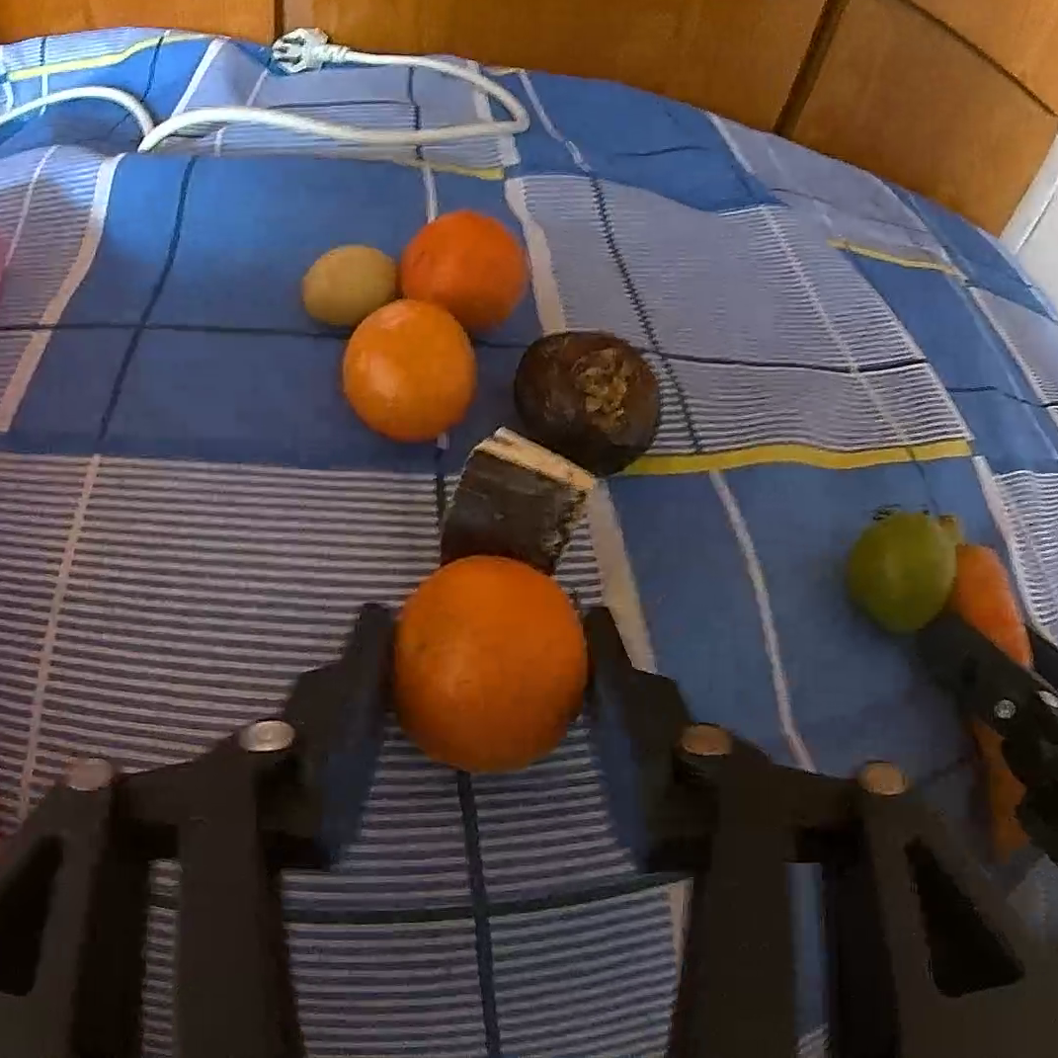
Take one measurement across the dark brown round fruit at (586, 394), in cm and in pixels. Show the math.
True span: about 4.1 cm
Endpoints: (521, 357), (655, 434)
Span in the image = sqrt((655 - 521)^2 + (434 - 357)^2) = 155 px
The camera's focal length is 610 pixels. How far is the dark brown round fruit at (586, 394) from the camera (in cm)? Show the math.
Distance from the camera = focal length * true span / span in the image = 610 * 4.1 / 155 = 16.1 cm
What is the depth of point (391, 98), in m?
0.257
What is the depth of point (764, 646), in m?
0.134
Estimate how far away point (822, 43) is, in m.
0.329
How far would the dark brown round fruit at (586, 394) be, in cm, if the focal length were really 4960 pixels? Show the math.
Distance from the camera = focal length * true span / span in the image = 4960 * 4.1 / 155 = 131.2 cm
